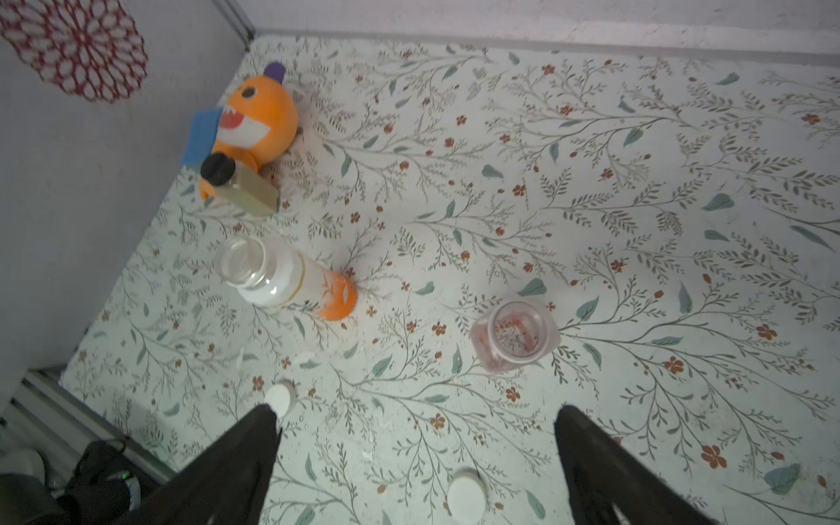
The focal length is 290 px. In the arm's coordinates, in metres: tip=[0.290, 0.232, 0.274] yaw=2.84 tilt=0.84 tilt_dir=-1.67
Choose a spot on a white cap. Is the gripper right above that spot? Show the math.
White cap: at (465, 496)
Where the gripper would land: (468, 388)
Offset right in the image ≈ -0.007 m
Offset up in the image ≈ -0.094 m
Image right, in the arm's axes = (cos(yaw), sin(yaw)) = (cos(2.84), sin(2.84)) = (-0.955, 0.297)
Image up, in the arm's axes = (-sin(yaw), cos(yaw)) = (-0.297, -0.955)
Move = offset right * image right + offset up * image up = -0.007 * (-0.955, 0.297) + (-0.094) * (-0.297, -0.955) = (0.035, 0.088) m
Target = tip + move = (0.290, 0.232) + (0.035, 0.088) = (0.325, 0.320) m
Distance to move = sqrt(0.035^2 + 0.088^2) = 0.095 m
Lined up (within 0.02 m)? 0.095 >= 0.02, so no
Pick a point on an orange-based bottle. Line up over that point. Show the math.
Orange-based bottle: at (272, 274)
Where the gripper would land: (468, 388)
Offset right in the image ≈ -0.150 m
Offset up in the image ≈ 0.087 m
Image right, in the arm's axes = (cos(yaw), sin(yaw)) = (cos(2.84), sin(2.84)) = (-0.955, 0.297)
Image up, in the arm's axes = (-sin(yaw), cos(yaw)) = (-0.297, -0.955)
Move = offset right * image right + offset up * image up = -0.150 * (-0.955, 0.297) + 0.087 * (-0.297, -0.955) = (0.117, -0.128) m
Target = tip + move = (0.290, 0.232) + (0.117, -0.128) = (0.407, 0.104) m
Distance to move = sqrt(0.117^2 + (-0.128)^2) = 0.173 m
Lined up before moving (within 0.02 m)? 0.173 >= 0.02, so no
